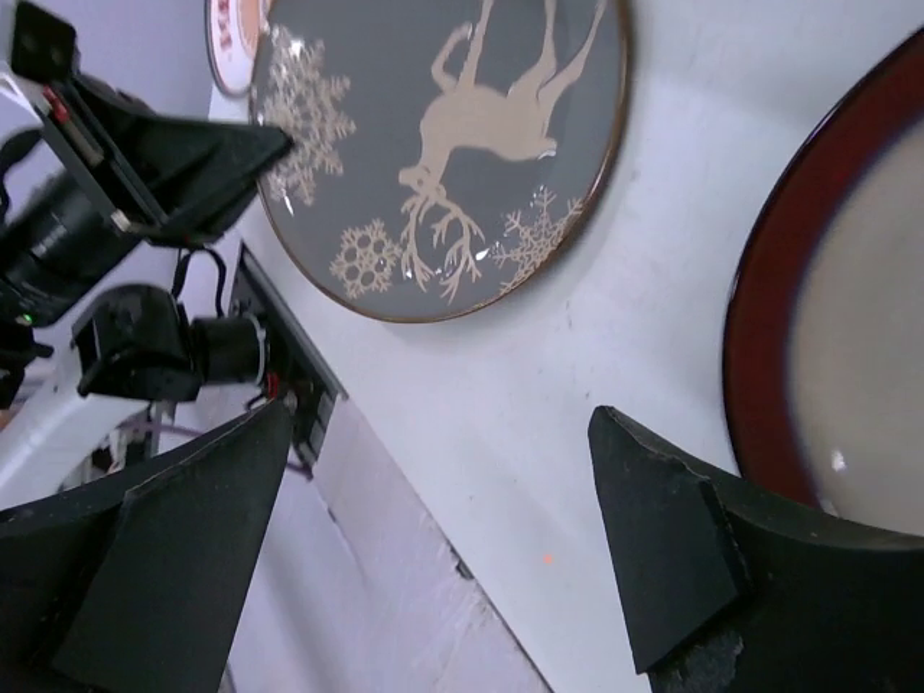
Is the dark red plate seen at [884, 104] at a distance of less than 30 centimetres from the tips of the gripper fingers? -> Yes.
